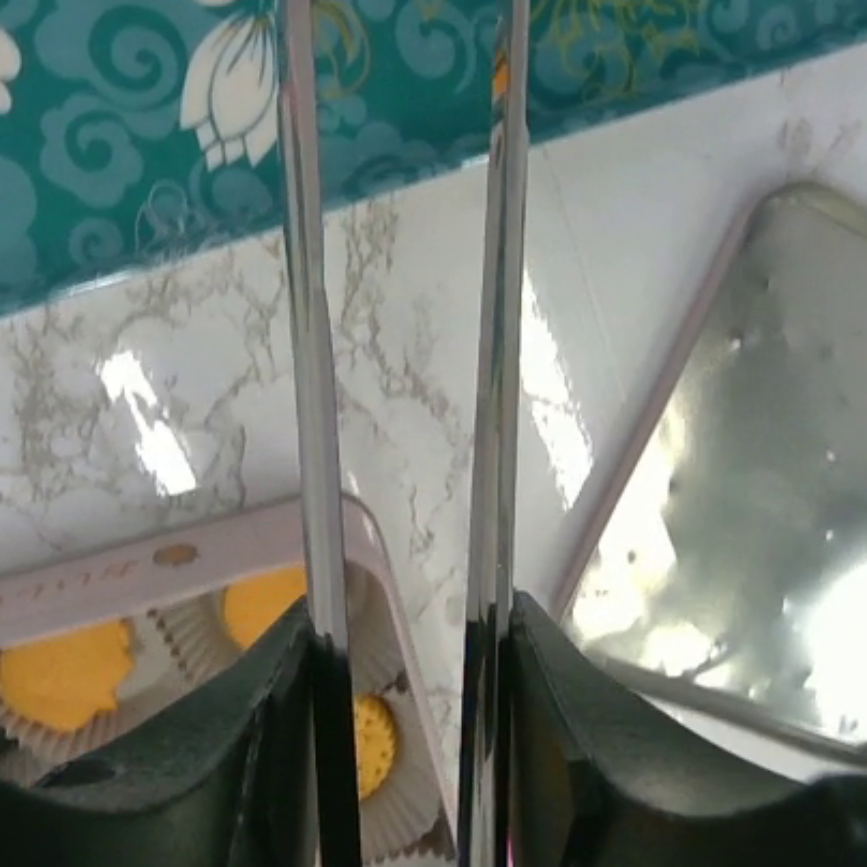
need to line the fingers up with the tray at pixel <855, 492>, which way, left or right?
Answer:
right
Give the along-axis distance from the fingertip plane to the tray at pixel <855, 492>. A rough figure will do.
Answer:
123 millimeters
